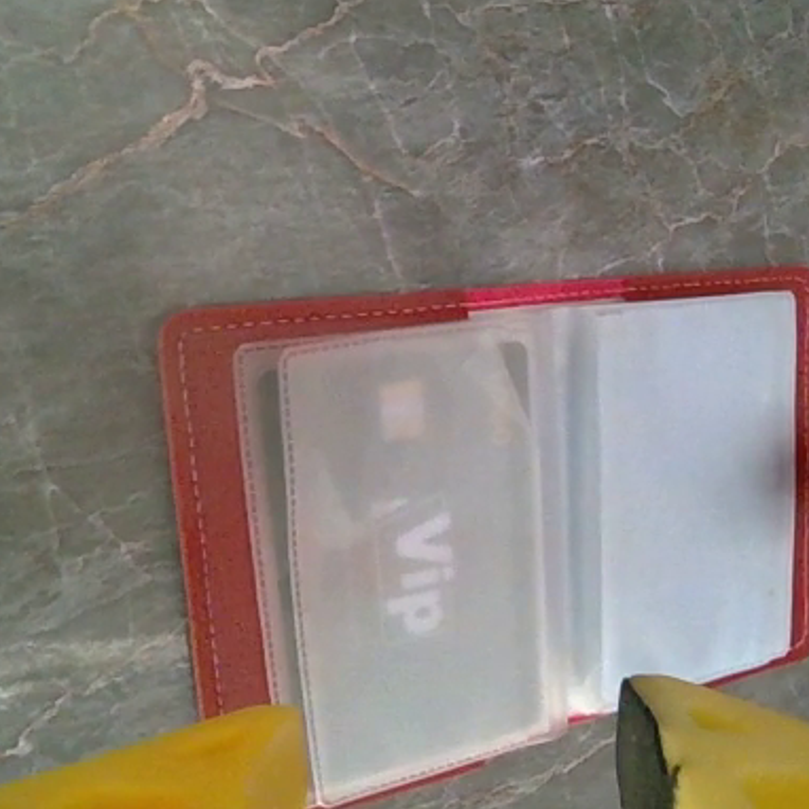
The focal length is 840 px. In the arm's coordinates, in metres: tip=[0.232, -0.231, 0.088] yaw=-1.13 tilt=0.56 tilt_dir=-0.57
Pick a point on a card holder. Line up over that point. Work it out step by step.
Card holder: pixel (206, 536)
Where the gripper would land: (285, 547)
Gap right in the picture ≈ -0.014 m
Gap up in the picture ≈ 0.003 m
Picture right, in the arm's axes = (cos(yaw), sin(yaw)) = (cos(-1.13), sin(-1.13)) = (0.427, -0.904)
Picture up, in the arm's axes = (-sin(yaw), cos(yaw)) = (0.904, 0.427)
Move = gap right × picture right + gap up × picture up = -0.014 × (0.427, -0.904) + 0.003 × (0.904, 0.427) = (-0.003, 0.014) m
Goal = tip + move = (0.232, -0.231) + (-0.003, 0.014) = (0.229, -0.217) m
Length of the move = √((-0.003)² + 0.014²) = 0.014 m
Lined up already (within 0.02 m)? 0.014 < 0.02, so yes
